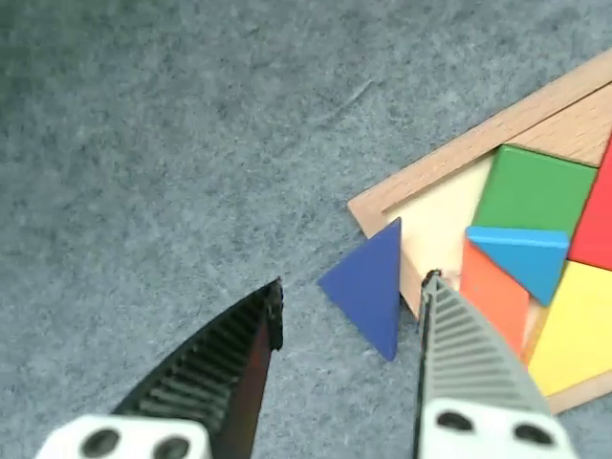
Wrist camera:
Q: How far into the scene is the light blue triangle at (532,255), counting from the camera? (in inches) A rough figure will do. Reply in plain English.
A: Maybe 6 in.
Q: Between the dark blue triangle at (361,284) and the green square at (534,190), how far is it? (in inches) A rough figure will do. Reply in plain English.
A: Straight line: 3 in.
